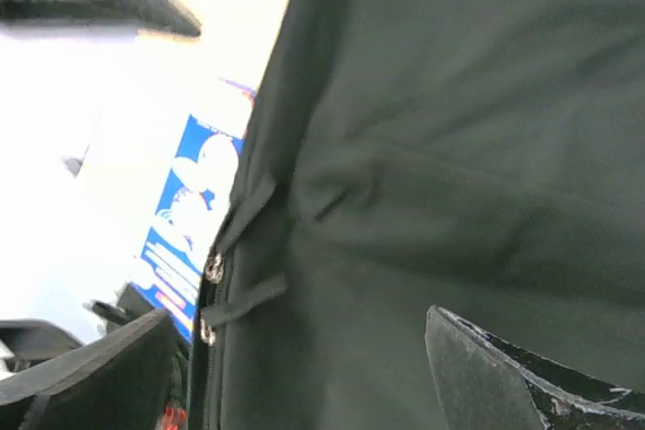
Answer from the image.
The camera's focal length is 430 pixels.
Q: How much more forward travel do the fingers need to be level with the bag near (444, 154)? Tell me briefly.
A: The along-axis distance from the fingertips to the bag near (444, 154) works out to 7.0 centimeters.
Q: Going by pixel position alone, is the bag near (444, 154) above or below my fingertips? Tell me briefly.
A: The bag near (444, 154) appears above the fingertips in the picture.
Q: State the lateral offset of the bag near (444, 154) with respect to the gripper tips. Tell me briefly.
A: The lateral offset of the bag near (444, 154) from the gripper fingertips is 6.0 centimeters right.
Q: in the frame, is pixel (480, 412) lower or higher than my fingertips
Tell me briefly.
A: Pixel (480, 412) is lower in the frame.
